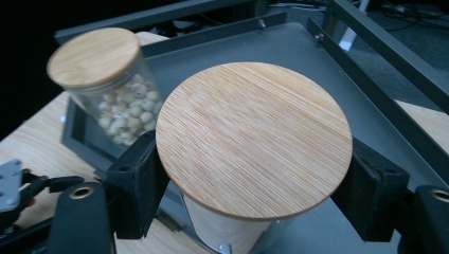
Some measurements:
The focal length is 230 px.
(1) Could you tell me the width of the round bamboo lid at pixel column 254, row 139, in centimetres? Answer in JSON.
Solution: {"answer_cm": 6.3}
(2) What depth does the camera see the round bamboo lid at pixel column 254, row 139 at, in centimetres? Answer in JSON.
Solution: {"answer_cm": 7.4}
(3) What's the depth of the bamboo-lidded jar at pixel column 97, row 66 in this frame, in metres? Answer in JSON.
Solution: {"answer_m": 0.162}
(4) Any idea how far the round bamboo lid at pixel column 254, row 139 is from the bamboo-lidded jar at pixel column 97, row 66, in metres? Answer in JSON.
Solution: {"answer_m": 0.140}
